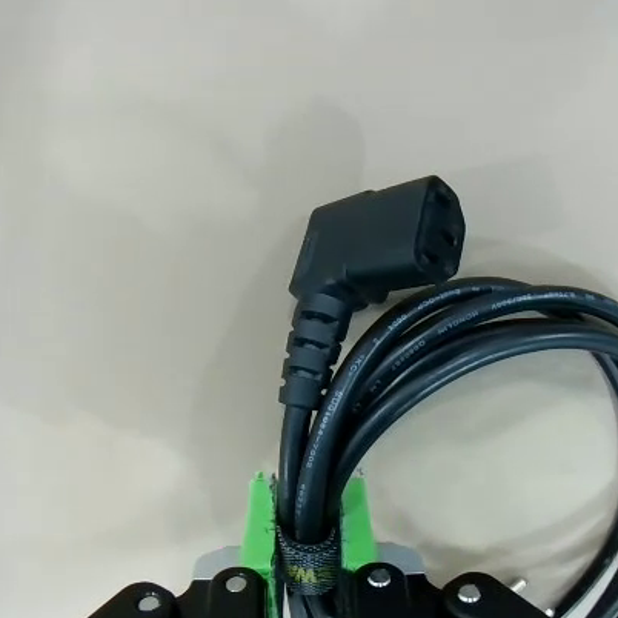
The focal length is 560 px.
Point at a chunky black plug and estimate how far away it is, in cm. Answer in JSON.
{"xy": [371, 245], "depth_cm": 11.9}
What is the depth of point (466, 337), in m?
0.136
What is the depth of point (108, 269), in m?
0.148
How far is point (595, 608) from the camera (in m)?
0.175
